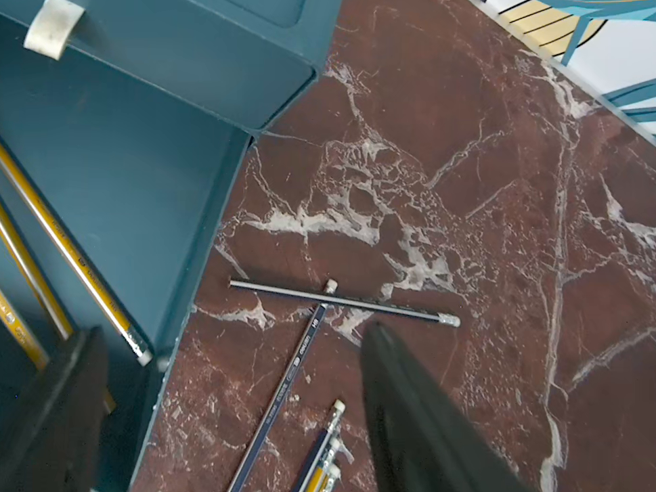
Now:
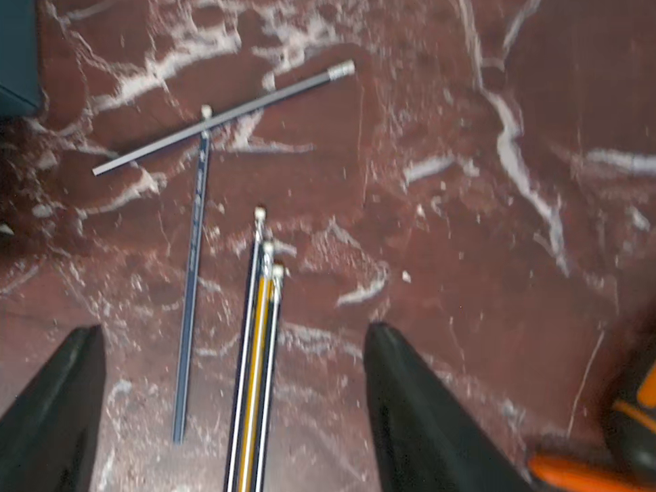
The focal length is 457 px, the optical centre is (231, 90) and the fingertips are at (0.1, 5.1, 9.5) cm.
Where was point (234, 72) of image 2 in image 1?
[364, 263]
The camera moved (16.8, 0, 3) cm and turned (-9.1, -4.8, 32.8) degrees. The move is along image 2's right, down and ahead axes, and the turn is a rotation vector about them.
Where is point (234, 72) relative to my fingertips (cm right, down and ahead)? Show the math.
Match in image 1: (364, 263)
Lens distortion: small
Without the rotation = (364, 263) rotated by (9.1, 4.8, -32.8) degrees = (453, 84)
Parallax in x = 453 - 234 = 219 px
Pixels from centre = 453 - 231 = 222 px
Depth = (focal length * move right - pixels from centre * move ahead) / parallax = (457 * 16.8 - 222 * 3) / 219 = (7677.6 - 666) / 219 = 7011.6 / 219 = 32.0 cm
Right of the camera = (x - centre x) * depth / focal length = (234 - 231) * 32.0 / 457 = 0.2 cm
Down from the camera = (y - centre y) * depth / focal length = (72 - 90) * 32.0 / 457 = -1.3 cm
Offset = (right, down, depth) - fingertips = (0.2, -1.3, 32.0) - (0.1, 5.1, 9.5) = (0.1, -6.4, 22.5) cm
If I closed now, would that point be between the fingertips? no
